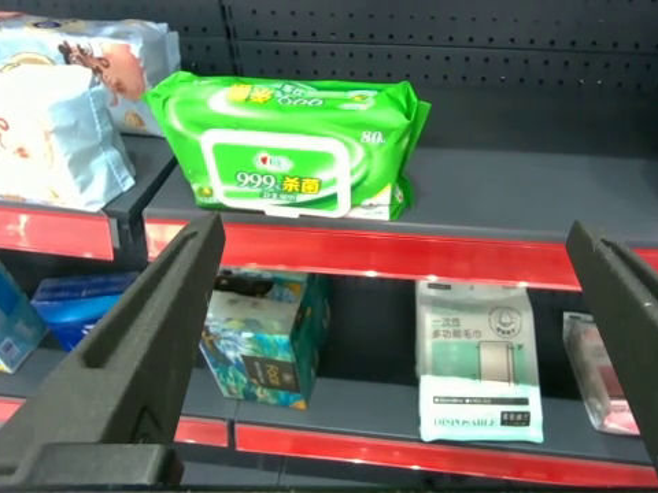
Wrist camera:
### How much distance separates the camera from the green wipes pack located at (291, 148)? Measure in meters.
Estimated at 0.332 meters.

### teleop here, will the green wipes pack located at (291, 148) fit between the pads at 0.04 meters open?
no

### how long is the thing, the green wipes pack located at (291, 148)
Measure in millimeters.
Somewhere around 184 millimeters.

